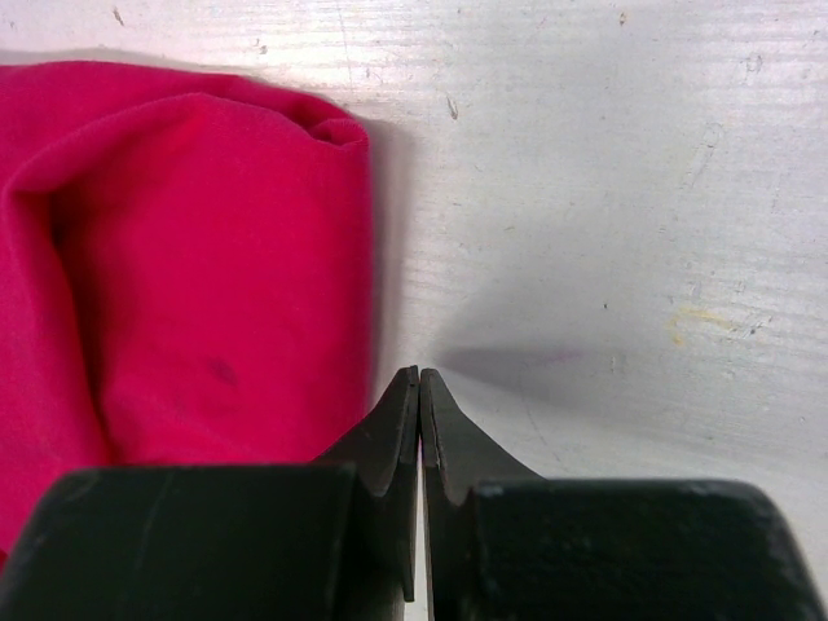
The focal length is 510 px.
Is the gripper going to be short of the red t-shirt seen at (194, 259) even after moving 0.67 inches in the direction it points?
yes

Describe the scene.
A folded piece of red fabric lies on the left side of a scuffed, whitish surface. The dark jaws of a gripper come in from the bottom, with their tips close together. The right side of the surface is empty apart from small marks and a faint yellow stain.

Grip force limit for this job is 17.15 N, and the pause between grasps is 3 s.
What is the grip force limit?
The grip force limit is 17.15 N.

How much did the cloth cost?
I can't tell the cloth's price from the photo.

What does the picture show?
It shows a dark gripper over a worn, pale surface with a folded red cloth on the left.

